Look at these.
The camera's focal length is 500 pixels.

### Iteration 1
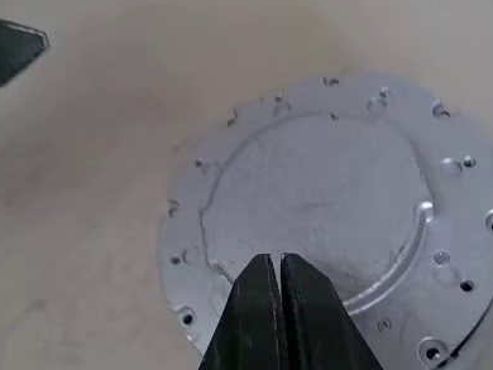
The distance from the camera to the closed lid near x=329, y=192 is 11.9 centimetres.
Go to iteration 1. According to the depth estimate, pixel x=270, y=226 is 12.0 centimetres from the camera.
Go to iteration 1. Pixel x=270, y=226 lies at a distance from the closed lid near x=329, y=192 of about 1.6 centimetres.

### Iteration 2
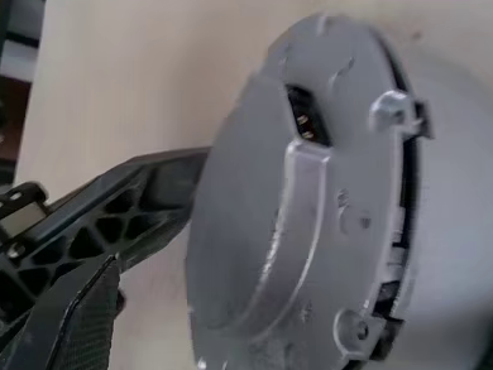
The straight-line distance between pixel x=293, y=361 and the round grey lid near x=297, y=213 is 2.5 centimetres.
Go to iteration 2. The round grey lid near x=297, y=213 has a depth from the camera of 8.4 centimetres.

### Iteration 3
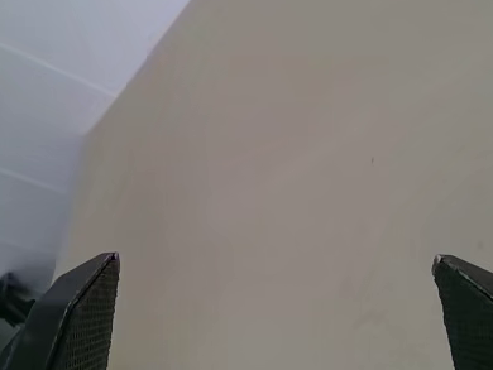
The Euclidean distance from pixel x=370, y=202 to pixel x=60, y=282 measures 19.2 centimetres.
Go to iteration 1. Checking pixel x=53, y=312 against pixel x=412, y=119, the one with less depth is pixel x=412, y=119.

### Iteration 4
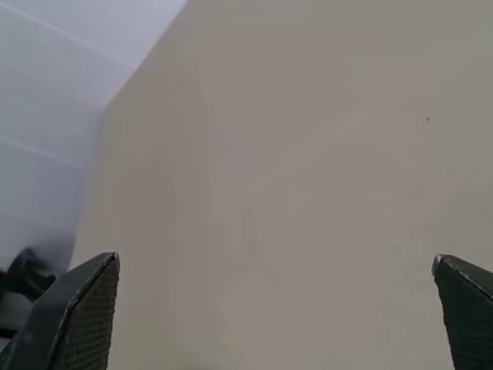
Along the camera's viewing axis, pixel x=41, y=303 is 8.1 centimetres out.
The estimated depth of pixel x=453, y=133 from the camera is 22.6 centimetres.
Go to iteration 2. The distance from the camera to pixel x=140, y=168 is 14.1 centimetres.
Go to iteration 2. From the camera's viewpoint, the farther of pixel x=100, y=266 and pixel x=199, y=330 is pixel x=199, y=330.
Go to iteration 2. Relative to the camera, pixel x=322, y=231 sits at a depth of 8.1 centimetres.
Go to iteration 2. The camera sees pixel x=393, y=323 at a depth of 6.8 centimetres.
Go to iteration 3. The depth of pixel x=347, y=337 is 23.8 centimetres.
